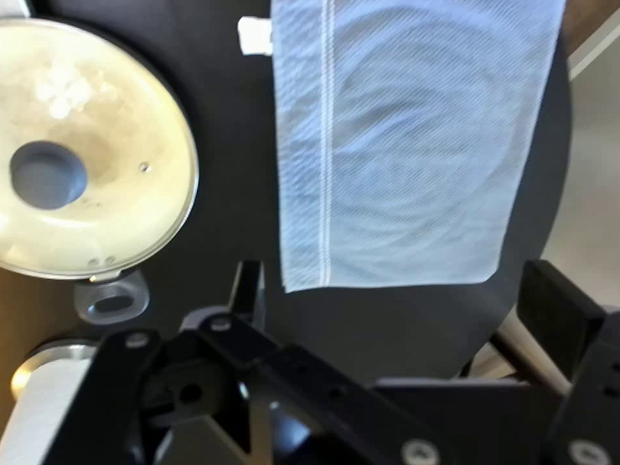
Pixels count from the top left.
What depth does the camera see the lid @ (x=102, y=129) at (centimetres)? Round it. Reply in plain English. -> Close to 51 centimeters.
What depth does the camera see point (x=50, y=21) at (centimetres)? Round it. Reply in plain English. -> Close to 41 centimeters.
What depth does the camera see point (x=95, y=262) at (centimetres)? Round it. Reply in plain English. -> Close to 56 centimeters.
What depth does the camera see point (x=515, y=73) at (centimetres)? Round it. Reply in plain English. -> Close to 53 centimeters.
